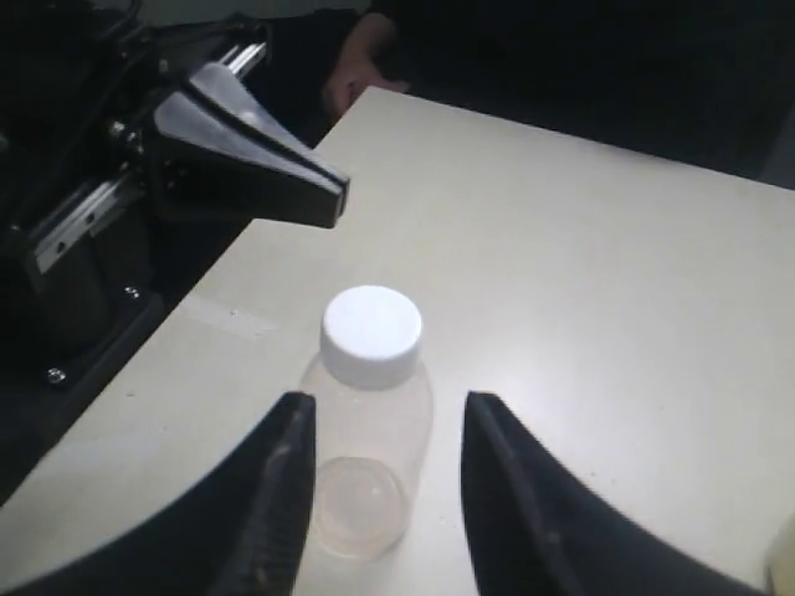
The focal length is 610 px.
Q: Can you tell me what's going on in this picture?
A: A clear bottle with a white cap stands on a pale tabletop between two dark gripper fingers, with another black mechanical arm reaching in from the left and part of a person's hand in the background.
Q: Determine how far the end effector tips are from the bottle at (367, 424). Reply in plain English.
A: The bottle at (367, 424) lies roughly 122 millimeters from the fingertips.
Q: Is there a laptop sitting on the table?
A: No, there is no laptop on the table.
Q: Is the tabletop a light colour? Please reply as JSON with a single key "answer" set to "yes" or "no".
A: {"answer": "yes"}
